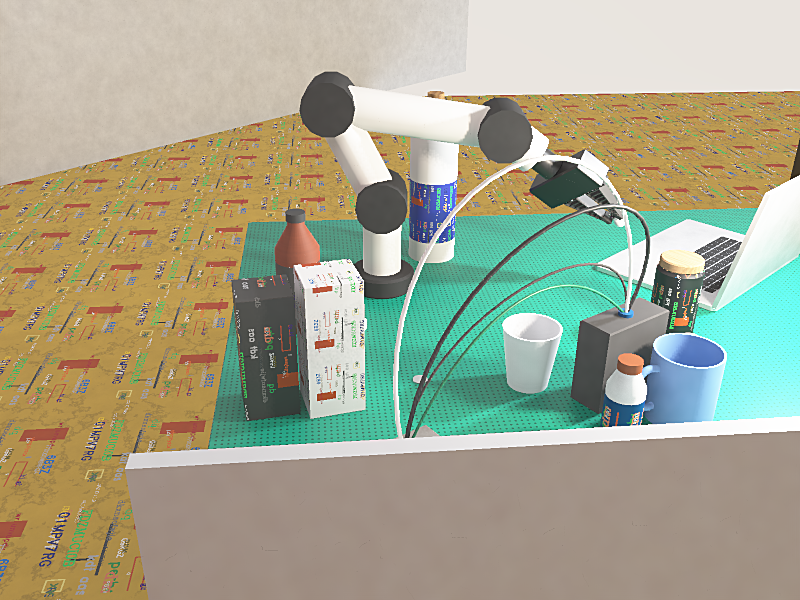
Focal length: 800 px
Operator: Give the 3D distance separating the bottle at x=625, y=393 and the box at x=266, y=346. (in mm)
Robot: 446 mm
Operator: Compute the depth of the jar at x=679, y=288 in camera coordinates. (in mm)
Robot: 1207 mm
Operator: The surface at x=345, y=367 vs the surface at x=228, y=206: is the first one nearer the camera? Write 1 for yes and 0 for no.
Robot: 1
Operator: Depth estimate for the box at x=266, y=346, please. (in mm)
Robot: 1006 mm
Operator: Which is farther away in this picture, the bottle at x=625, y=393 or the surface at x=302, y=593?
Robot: the bottle at x=625, y=393
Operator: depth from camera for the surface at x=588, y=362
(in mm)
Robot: 1058 mm
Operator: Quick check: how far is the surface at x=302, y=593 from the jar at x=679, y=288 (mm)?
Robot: 767 mm
